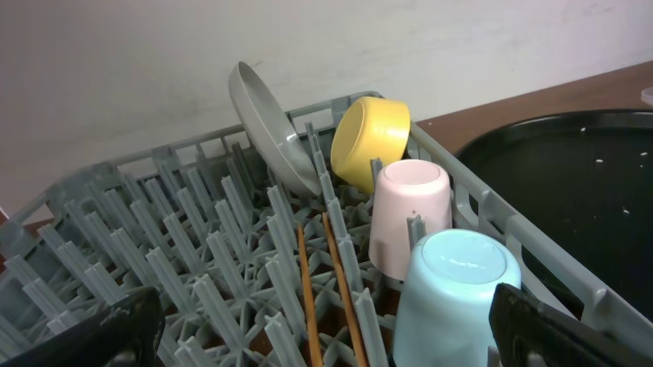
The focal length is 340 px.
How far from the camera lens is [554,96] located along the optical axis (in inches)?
23.00

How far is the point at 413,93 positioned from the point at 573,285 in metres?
0.488

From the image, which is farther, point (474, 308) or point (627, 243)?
point (627, 243)

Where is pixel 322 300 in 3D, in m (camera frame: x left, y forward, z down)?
(0.003, 0.290, 0.101)

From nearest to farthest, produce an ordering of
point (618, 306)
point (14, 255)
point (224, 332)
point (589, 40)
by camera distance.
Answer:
point (618, 306), point (224, 332), point (14, 255), point (589, 40)

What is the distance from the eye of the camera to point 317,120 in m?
0.533

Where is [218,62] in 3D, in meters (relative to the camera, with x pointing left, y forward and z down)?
(0.174, 0.547, -0.195)

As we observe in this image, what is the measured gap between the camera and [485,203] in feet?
0.786

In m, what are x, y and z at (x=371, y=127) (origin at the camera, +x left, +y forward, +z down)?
(-0.048, 0.354, -0.059)

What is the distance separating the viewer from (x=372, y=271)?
30.6 cm

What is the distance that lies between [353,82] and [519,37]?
0.299 metres

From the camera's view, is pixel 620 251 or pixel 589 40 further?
pixel 589 40

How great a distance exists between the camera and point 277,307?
12.03 inches

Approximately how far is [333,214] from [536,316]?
0.865 ft

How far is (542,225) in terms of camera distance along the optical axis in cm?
33.1

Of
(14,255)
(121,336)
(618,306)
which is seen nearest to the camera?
(121,336)

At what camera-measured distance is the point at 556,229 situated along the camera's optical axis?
0.321 m

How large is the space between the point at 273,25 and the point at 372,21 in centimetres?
15.8

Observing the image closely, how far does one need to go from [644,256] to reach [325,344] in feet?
0.891

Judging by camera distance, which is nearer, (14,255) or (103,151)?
(14,255)

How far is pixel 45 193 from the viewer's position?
461mm

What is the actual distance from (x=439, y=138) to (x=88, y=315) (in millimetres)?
515

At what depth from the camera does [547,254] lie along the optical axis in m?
0.183
